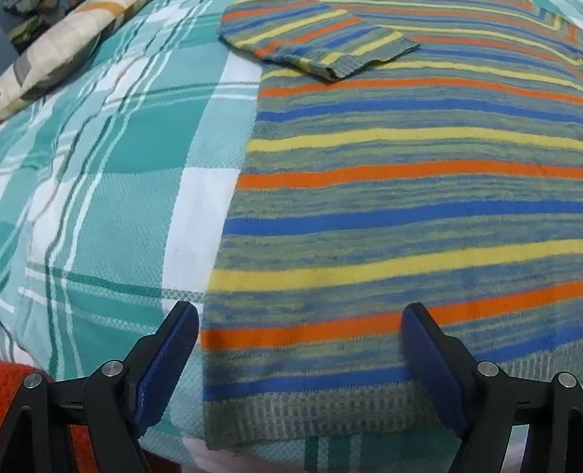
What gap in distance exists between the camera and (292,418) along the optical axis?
4.45 inches

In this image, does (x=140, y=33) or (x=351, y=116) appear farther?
(x=140, y=33)

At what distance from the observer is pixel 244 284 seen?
14.1 centimetres

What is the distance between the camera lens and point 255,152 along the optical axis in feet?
0.571

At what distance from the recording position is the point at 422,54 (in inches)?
7.90

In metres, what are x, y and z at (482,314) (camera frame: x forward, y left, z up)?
(0.114, -0.085, -0.036)

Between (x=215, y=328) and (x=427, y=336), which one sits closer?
(x=427, y=336)

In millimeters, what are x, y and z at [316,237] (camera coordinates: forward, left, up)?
(146, -12, 0)

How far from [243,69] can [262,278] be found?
0.592ft

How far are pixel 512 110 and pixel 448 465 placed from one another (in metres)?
0.222

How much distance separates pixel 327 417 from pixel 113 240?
14.9cm

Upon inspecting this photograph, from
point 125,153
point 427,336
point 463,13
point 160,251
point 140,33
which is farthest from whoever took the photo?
point 140,33

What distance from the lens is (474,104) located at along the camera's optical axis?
6.56 inches

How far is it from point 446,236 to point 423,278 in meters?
0.025

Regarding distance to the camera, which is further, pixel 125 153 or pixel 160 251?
pixel 125 153

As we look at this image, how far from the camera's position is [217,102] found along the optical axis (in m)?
0.205

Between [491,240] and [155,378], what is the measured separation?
0.151 meters

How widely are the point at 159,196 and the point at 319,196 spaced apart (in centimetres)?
9.5

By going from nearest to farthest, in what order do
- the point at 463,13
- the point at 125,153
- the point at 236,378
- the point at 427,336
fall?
1. the point at 427,336
2. the point at 236,378
3. the point at 125,153
4. the point at 463,13

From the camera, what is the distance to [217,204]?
0.533 feet

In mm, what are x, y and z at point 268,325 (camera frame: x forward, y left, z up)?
(131, 10, -40)

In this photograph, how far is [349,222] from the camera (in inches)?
5.74

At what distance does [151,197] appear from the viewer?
0.170m
